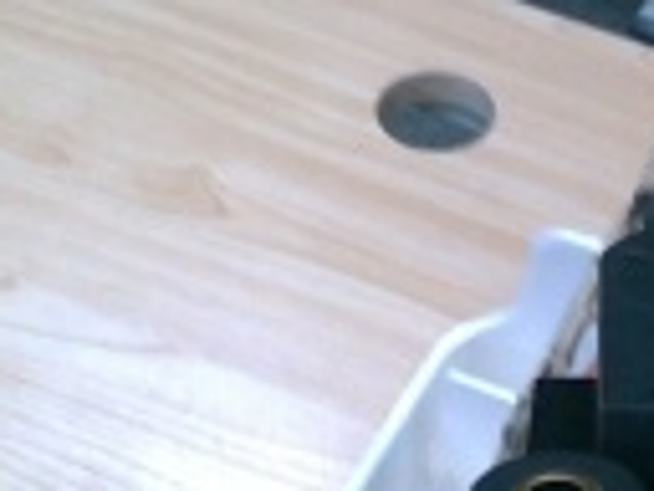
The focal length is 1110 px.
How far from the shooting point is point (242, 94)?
485 mm

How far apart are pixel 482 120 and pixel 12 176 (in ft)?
0.59

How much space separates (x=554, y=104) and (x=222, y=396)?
0.19 metres

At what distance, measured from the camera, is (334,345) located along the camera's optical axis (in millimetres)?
399

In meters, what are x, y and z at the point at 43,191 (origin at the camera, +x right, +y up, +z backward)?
(-0.101, 0.020, -0.456)

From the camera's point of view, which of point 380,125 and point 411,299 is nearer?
point 411,299

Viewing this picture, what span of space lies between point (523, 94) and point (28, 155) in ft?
0.65

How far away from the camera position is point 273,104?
0.48 meters

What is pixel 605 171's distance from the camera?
445 millimetres

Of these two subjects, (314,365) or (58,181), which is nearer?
(314,365)

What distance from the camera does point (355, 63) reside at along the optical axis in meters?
0.49

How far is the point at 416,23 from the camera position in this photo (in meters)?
0.51

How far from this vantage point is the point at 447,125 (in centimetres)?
46.8

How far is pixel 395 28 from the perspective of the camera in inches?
20.01

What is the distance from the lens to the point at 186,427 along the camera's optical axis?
383mm

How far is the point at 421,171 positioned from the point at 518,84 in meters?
0.07

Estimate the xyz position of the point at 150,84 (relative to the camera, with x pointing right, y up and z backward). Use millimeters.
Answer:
(-68, 66, -493)

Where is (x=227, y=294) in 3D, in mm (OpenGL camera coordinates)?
(-33, -18, -418)

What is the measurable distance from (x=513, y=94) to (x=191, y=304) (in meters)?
0.16

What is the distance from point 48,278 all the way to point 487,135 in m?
0.17

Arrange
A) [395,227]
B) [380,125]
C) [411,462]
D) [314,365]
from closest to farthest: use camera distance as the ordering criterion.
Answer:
[411,462], [314,365], [395,227], [380,125]

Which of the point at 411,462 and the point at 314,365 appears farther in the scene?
the point at 314,365

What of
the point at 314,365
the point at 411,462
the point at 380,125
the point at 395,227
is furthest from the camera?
the point at 380,125
